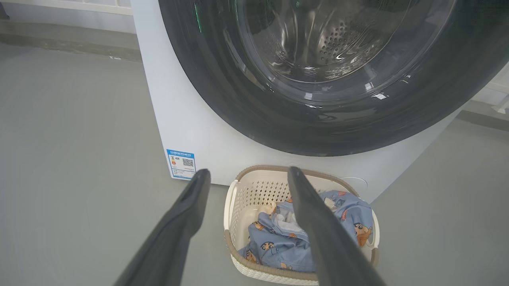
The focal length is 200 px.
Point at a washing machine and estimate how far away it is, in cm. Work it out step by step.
Position in the image: (322, 85)
Edge pixels: (152, 101), (466, 101)
Span in the image = 466 - 152 = 314 px
True span ≈ 52.5 cm
Depth = focal length · true span / span in the image = 200 · 52.5 / 314 = 33.4 cm
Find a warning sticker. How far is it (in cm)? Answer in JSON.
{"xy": [183, 167], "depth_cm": 51.2}
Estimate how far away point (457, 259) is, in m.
0.493
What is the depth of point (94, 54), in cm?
108.7
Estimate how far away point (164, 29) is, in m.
0.294
